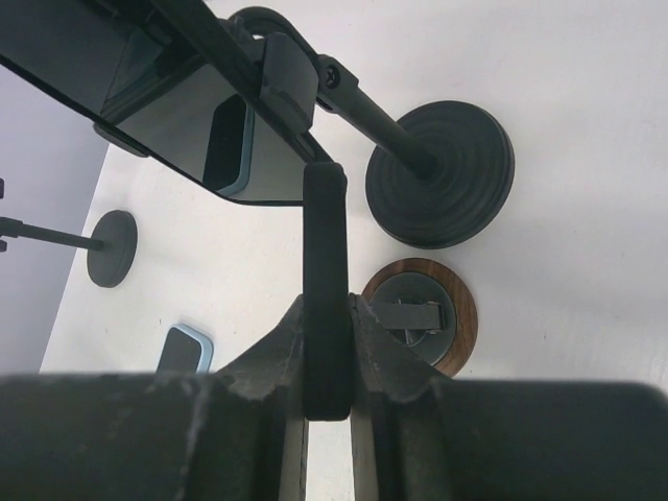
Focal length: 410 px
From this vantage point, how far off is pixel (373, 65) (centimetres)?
36.7

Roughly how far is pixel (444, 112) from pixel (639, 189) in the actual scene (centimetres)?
13.4

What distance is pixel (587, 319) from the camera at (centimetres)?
23.5

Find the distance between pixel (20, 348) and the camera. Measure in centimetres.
70.2

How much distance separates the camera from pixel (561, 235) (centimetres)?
25.2

